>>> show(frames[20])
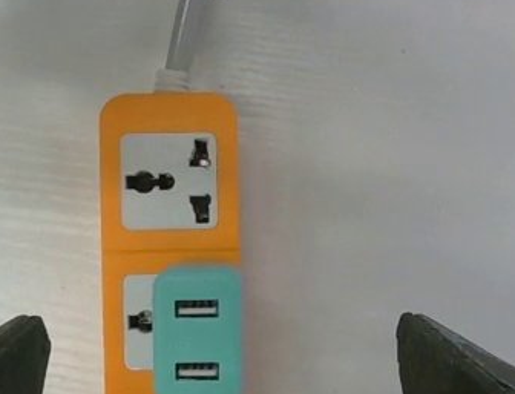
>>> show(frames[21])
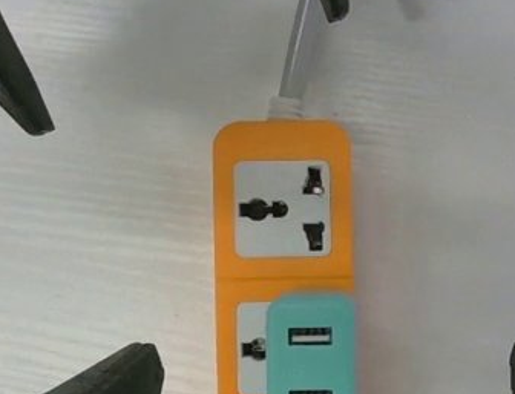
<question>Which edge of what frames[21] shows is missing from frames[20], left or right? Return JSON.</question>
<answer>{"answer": "left"}</answer>
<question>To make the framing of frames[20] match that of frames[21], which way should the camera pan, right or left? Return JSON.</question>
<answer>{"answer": "left"}</answer>
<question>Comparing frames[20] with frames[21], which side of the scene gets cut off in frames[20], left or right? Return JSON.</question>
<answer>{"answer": "left"}</answer>
